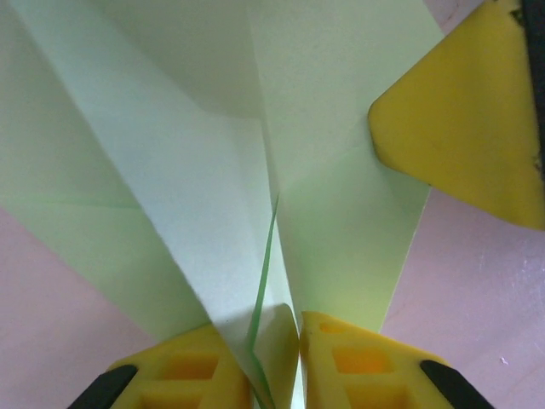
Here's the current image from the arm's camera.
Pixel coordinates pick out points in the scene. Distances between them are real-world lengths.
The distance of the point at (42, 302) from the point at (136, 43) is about 2.7 inches.
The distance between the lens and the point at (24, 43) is 2.8 inches.
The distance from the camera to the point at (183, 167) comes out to 3.3 inches.
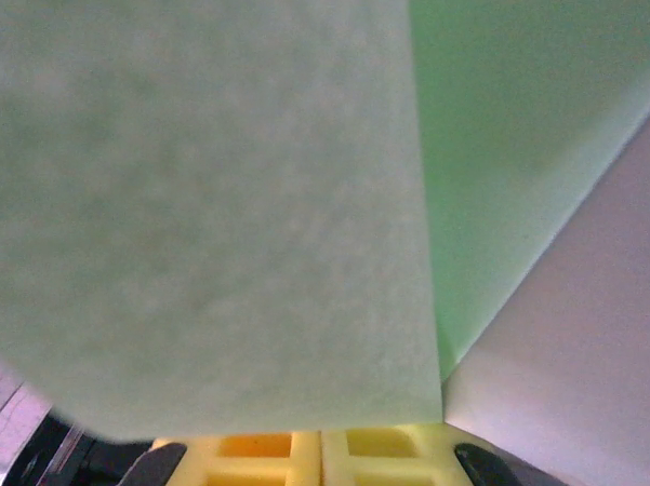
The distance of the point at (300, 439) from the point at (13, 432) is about 3.0 inches.
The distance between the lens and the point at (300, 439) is 2.6 inches.
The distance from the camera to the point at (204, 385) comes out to 2.2 inches.
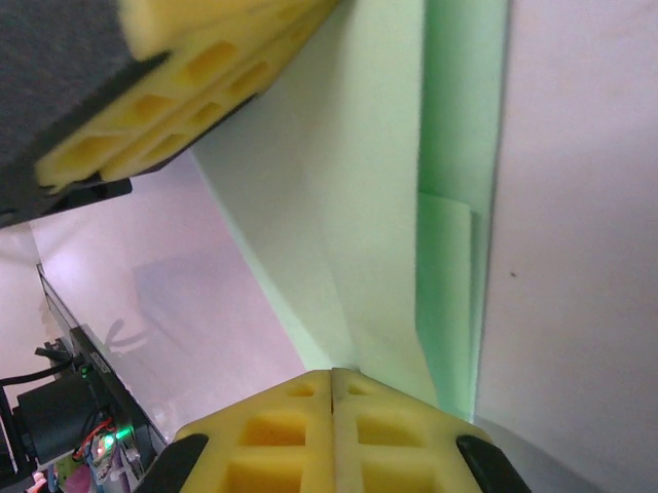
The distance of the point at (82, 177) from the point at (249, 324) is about 3.0 inches.
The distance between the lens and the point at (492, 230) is 2.5 inches.
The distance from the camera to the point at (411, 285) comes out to 3.1 inches.
